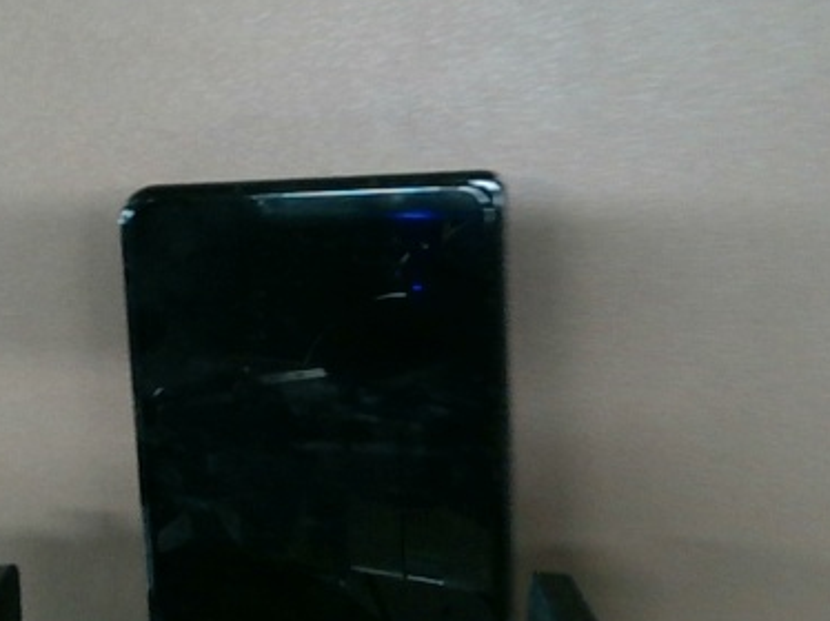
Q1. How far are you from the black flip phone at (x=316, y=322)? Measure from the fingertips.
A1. Approximately 54 millimeters.

